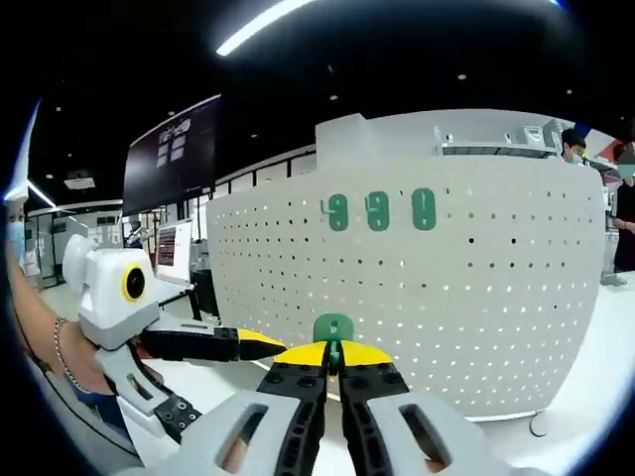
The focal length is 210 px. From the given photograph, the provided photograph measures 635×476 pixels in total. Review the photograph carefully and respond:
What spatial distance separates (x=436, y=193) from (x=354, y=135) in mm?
2859

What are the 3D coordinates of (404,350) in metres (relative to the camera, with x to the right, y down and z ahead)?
(0.096, 0.138, 0.232)

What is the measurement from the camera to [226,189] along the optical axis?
464.6 cm

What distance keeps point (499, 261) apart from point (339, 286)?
19.8 centimetres

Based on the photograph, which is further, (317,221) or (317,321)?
(317,221)

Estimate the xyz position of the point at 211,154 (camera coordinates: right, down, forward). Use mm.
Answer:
(-360, -273, 528)

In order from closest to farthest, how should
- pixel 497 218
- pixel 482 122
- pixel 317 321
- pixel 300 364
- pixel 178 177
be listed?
pixel 300 364
pixel 317 321
pixel 497 218
pixel 178 177
pixel 482 122

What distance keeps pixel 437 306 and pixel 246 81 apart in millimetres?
2988

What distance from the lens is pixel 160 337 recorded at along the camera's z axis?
4.74 inches

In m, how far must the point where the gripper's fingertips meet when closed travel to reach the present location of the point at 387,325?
0.137

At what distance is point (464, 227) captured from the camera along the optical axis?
185 millimetres

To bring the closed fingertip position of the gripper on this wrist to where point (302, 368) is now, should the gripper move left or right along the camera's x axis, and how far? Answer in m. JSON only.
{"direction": "left", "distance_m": 0.022}

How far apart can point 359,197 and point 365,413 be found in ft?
0.729

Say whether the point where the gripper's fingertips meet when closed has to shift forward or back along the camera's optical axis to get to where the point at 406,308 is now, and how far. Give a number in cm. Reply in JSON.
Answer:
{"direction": "forward", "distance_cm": 9.9}

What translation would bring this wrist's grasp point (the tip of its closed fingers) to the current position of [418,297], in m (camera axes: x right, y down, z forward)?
(0.090, 0.007, 0.091)

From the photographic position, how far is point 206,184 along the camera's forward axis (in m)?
0.532

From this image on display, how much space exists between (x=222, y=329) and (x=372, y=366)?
0.152m

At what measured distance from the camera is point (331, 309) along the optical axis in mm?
280

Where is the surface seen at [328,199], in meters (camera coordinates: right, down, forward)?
(-0.001, -0.055, 0.262)

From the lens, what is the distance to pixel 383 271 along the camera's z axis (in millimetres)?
237

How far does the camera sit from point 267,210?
1.048 feet

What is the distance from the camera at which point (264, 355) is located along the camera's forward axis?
0.168 m

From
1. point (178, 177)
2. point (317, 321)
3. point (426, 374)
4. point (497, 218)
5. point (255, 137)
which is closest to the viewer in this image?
point (317, 321)

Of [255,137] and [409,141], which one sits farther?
[255,137]

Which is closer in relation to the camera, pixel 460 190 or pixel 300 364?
pixel 300 364

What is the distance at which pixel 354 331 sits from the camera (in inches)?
10.44

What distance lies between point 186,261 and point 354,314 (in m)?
0.657
